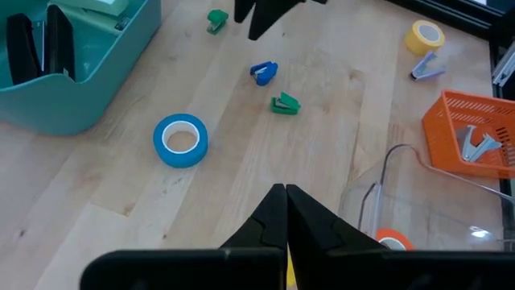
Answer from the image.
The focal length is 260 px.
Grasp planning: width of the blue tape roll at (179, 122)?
6.1 cm, roughly.
